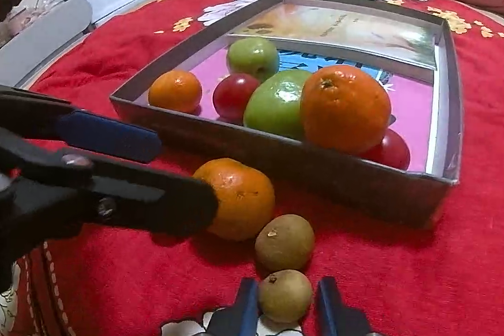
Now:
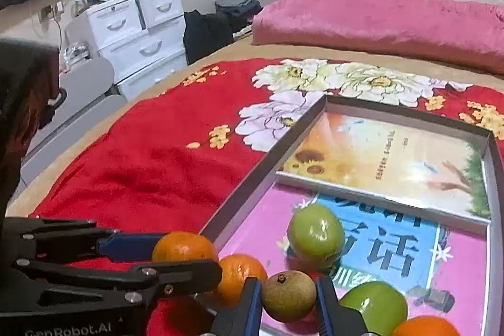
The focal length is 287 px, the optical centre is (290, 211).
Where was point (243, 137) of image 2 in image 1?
[203, 22]
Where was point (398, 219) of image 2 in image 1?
[339, 62]
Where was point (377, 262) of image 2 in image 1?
hidden
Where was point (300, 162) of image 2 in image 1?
[250, 29]
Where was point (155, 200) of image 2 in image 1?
[117, 76]
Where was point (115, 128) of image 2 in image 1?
[89, 37]
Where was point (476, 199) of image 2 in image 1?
[421, 55]
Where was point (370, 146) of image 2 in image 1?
[321, 21]
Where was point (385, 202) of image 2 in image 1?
[326, 47]
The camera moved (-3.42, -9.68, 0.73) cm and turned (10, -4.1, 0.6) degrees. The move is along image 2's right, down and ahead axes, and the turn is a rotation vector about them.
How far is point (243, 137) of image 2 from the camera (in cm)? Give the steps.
Same point in image 1: (203, 22)
Lens distortion: too large to triangulate
Depth ≈ 33.6 cm
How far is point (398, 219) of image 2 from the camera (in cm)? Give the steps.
Same point in image 1: (339, 62)
Lens distortion: too large to triangulate
Depth ≈ 23.2 cm
